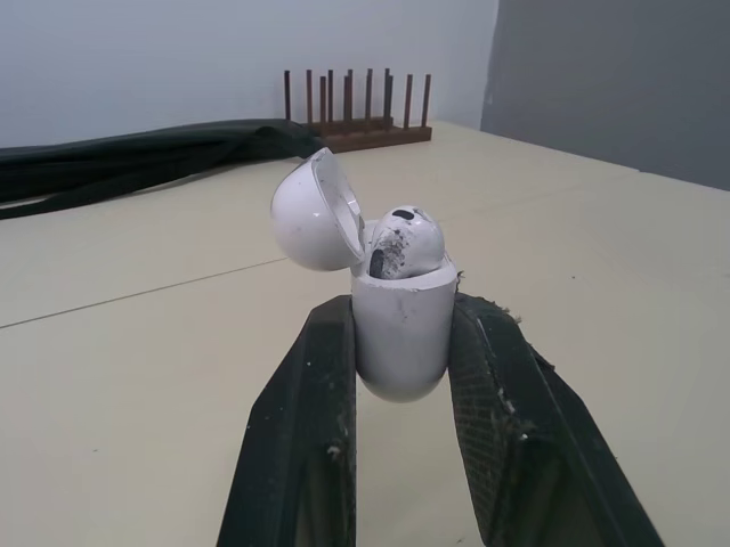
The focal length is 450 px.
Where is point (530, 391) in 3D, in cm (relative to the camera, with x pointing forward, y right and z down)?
(6.4, 2.4, 1.7)

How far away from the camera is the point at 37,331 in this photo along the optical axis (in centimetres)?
24.7

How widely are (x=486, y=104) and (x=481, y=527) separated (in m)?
0.950

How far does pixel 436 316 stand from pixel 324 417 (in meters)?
0.030

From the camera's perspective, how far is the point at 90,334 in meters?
0.246

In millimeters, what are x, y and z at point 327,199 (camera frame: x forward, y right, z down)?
(78, -7, -13)

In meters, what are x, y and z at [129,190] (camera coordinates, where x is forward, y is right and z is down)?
(0.460, -0.245, -0.086)

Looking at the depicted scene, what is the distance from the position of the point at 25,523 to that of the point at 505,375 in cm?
17.3

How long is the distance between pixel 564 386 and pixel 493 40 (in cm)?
94.4

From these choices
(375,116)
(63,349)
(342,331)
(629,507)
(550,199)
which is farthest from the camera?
(375,116)

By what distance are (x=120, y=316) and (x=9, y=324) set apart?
0.059 metres

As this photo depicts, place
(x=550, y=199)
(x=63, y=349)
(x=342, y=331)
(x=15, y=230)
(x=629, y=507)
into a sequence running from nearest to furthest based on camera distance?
(x=629, y=507) → (x=342, y=331) → (x=63, y=349) → (x=15, y=230) → (x=550, y=199)

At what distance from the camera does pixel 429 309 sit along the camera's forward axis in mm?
80

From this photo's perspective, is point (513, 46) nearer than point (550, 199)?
No

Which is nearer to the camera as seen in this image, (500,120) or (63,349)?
(63,349)

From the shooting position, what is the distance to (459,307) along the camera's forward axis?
8.5cm

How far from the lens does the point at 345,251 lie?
3.09 inches

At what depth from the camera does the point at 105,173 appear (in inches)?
17.95

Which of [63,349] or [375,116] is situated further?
[375,116]

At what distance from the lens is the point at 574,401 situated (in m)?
0.064

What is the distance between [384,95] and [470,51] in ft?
0.821

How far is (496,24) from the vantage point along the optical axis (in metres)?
0.846

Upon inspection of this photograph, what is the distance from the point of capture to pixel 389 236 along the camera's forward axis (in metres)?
0.081
